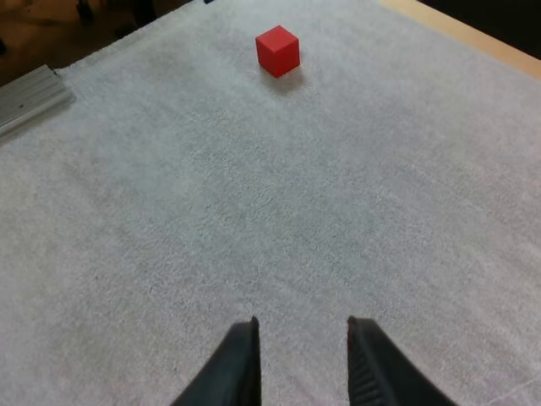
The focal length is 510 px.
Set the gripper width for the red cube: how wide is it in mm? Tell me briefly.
roughly 60 millimetres
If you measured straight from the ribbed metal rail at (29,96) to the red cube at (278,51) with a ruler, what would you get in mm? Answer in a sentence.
I get 319 millimetres.
